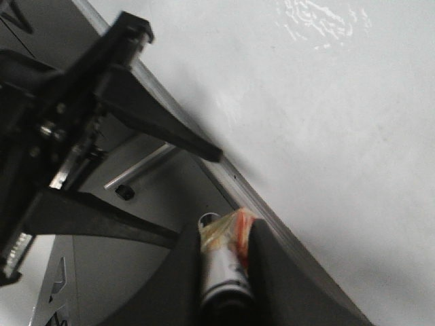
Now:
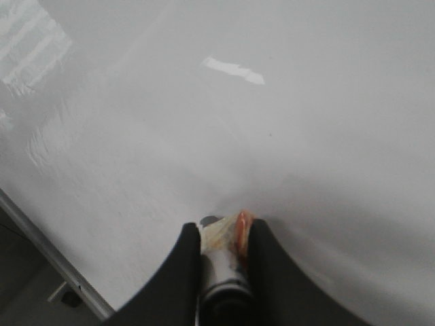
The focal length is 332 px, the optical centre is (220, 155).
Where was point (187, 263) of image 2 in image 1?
on the gripper
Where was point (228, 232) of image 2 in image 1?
moved
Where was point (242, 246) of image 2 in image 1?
on the gripper
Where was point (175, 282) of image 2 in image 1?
on the gripper
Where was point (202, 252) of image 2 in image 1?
on the gripper
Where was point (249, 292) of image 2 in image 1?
on the gripper
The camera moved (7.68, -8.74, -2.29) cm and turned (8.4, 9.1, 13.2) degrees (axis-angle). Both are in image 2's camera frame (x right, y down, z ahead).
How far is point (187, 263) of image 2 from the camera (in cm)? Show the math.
Match in image 1: it moves with the camera, so can't triangulate
Depth by eye ≈ 8.5 cm
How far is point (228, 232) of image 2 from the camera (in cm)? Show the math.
Match in image 1: it moved, so can't triangulate
Depth by eye ≈ 11.6 cm
